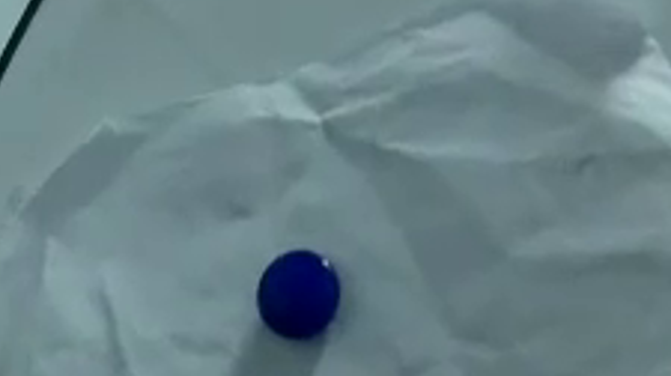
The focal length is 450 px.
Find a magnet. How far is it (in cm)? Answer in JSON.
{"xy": [302, 293], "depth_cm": 14.3}
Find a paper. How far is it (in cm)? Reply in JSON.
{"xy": [550, 201], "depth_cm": 12.2}
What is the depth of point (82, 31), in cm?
30.9
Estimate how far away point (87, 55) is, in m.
0.289
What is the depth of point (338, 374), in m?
0.135
